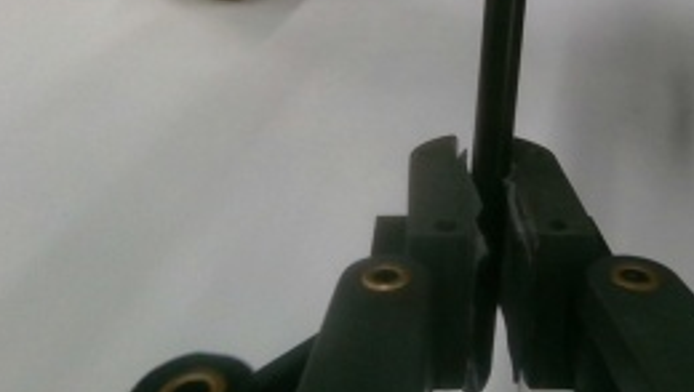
camera range to the point at (329, 172): 24.2 cm
distance from camera to the point at (601, 36): 31.8 cm
the point at (145, 121) camera range: 26.2 cm
nearest to cam (the point at (297, 289)|the point at (647, 174)): The point at (297, 289)
camera range to the point at (556, 212): 8.0 cm
measured depth of the point at (265, 174): 24.0 cm
